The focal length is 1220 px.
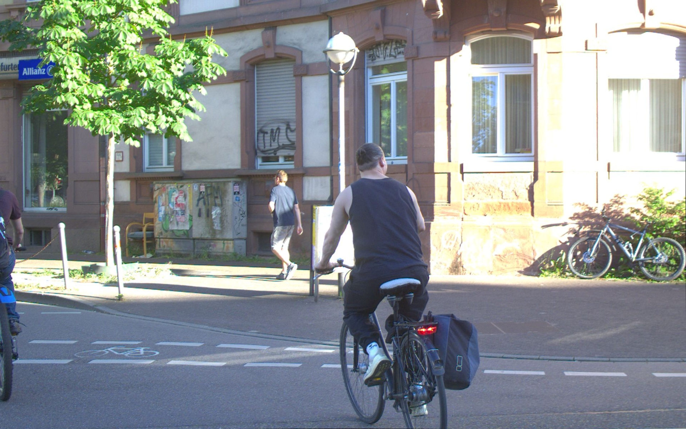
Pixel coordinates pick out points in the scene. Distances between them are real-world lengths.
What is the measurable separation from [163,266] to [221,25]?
4.83 m

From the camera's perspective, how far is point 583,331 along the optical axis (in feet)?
45.6

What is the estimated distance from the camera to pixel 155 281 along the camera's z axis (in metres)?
19.4

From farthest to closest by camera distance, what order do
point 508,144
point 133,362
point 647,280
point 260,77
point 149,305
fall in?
point 260,77 → point 508,144 → point 647,280 → point 149,305 → point 133,362

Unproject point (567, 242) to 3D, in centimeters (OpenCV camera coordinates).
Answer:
(345, 49, 1865)

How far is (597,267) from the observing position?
18.5 meters

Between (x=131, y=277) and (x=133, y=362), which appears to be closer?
(x=133, y=362)

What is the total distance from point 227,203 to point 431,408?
652 inches

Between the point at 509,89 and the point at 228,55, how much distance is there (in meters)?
4.50

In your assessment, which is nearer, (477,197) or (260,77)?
(477,197)

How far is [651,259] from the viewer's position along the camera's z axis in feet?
59.3

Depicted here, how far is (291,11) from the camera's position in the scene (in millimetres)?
22748

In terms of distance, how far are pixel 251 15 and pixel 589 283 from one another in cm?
889

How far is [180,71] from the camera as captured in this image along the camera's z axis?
20.3 m

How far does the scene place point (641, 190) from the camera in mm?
18913

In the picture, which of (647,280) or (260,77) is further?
(260,77)

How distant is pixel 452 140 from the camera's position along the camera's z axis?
19261mm

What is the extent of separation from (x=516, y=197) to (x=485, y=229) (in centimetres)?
69

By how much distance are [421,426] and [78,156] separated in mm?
26653

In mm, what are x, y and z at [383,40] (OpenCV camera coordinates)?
(718, -2836, 20682)

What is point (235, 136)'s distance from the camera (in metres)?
23.9

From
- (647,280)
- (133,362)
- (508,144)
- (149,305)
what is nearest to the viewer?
(133,362)

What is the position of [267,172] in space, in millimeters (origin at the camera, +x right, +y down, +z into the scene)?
(-1403, -714, 23443)
